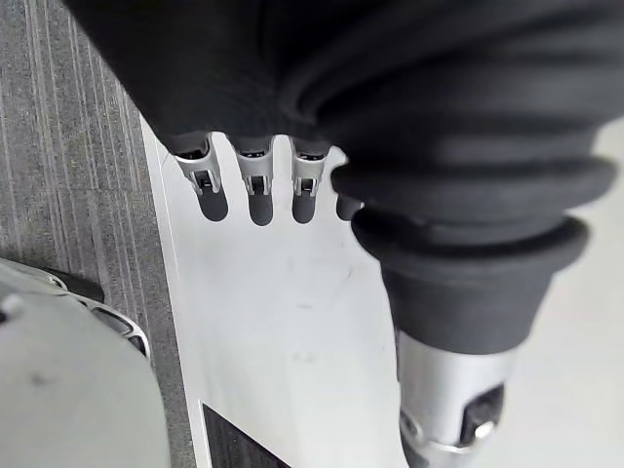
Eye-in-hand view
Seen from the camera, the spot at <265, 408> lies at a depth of 356 mm.
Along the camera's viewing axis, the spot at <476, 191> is 44 mm out.
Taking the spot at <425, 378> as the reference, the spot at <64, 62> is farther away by 462 mm.
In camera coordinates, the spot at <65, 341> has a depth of 164 mm.
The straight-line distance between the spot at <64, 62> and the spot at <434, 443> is 766 mm.
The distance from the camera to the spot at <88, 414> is 139 mm.
